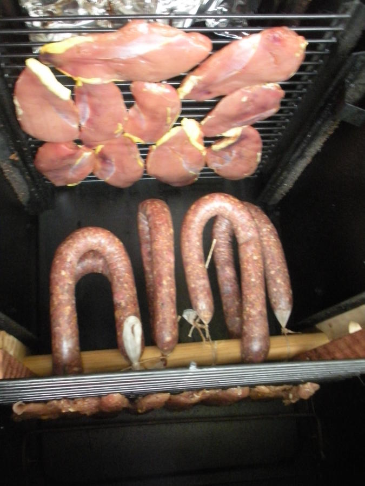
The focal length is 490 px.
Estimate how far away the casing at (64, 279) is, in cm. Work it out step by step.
Edges: (69, 235), (81, 371)
True size ~ 19.5 cm
Size in pixels = sqrt((81 - 69)**2 + (371 - 235)**2) = 137 px
Distance from the camera = focal length * true size / size in pixels = 490 * 19.5 / 137 = 69.7 cm
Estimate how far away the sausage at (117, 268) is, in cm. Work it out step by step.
Edges: (70, 234), (82, 371)
True size ~ 19.6 cm
Size in pixels = sqrt((82 - 70)**2 + (371 - 234)**2) = 138 px
Distance from the camera = focal length * true size / size in pixels = 490 * 19.6 / 138 = 69.6 cm
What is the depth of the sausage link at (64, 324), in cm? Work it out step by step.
Edges: (73, 232), (82, 371)
True size ~ 19.9 cm
Size in pixels = sqrt((82 - 73)**2 + (371 - 232)**2) = 139 px
Distance from the camera = focal length * true size / size in pixels = 490 * 19.9 / 139 = 70.2 cm
